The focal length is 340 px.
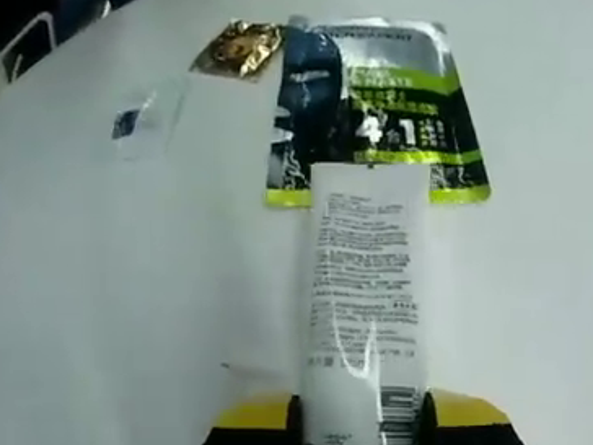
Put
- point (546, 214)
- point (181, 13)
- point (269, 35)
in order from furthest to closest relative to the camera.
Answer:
point (181, 13)
point (269, 35)
point (546, 214)

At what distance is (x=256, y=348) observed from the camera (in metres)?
0.152

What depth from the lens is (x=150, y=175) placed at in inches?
7.90

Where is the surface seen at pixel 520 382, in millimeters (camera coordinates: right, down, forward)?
(102, 76, 124)

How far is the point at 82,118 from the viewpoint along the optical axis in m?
0.240

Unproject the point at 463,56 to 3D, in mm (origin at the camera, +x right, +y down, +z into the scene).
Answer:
(113, -123, 207)

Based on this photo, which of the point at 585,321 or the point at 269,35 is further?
the point at 269,35

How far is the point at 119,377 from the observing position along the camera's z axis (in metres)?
0.155

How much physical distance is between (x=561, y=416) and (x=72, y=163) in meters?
0.348

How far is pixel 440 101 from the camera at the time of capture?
0.189 meters

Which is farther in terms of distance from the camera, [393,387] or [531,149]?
[531,149]

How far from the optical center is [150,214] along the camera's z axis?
0.621 ft

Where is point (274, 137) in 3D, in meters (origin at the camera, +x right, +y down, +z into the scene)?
(-0.014, -0.048, 0.195)

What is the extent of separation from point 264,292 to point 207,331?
1.36 inches

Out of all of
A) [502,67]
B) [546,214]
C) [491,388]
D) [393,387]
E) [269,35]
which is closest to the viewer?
[393,387]

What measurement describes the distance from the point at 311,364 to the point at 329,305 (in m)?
0.023

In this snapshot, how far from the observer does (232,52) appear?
0.235 m

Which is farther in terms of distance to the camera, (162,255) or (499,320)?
(162,255)

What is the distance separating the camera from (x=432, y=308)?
0.146 meters

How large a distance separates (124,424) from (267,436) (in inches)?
4.78

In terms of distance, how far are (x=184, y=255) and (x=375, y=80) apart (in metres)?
0.152

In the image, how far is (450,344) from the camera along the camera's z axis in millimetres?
139

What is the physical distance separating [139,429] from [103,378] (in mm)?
34
